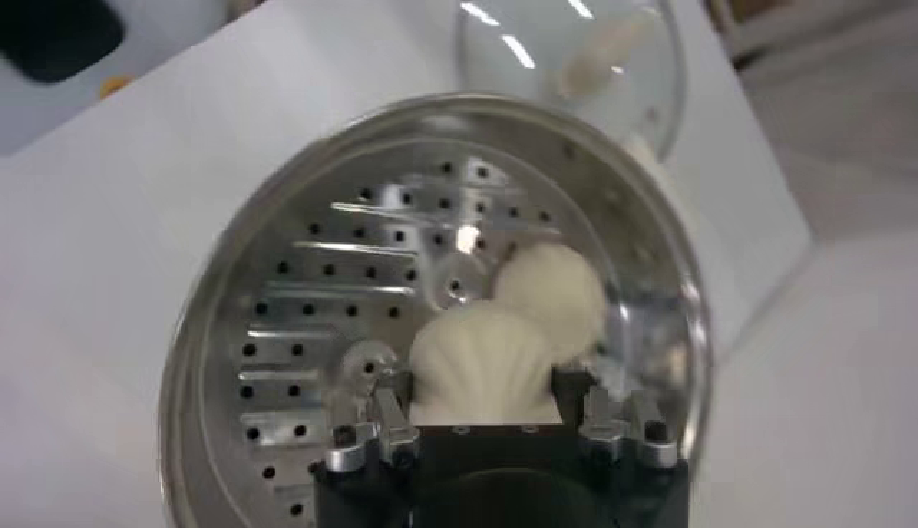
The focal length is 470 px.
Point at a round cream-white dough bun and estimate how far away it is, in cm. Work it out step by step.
Location: (547, 284)
Edge pixels: (516, 253), (597, 340)
Span in pixels = sqrt((597 - 516)**2 + (340 - 253)**2) = 119 px
True span ~ 7.6 cm
Distance from the camera = focal length * true span / span in pixels = 470 * 7.6 / 119 = 30.0 cm
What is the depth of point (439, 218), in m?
0.301
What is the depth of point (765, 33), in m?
1.193
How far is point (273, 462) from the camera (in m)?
0.266
